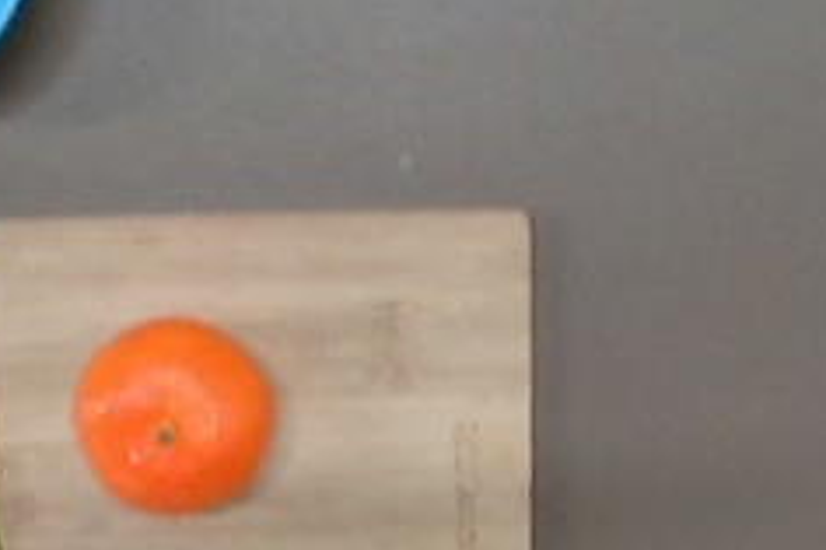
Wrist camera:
The orange near <169, 404> is roughly 73 mm across.
The orange near <169, 404> is at a depth of 494 mm.
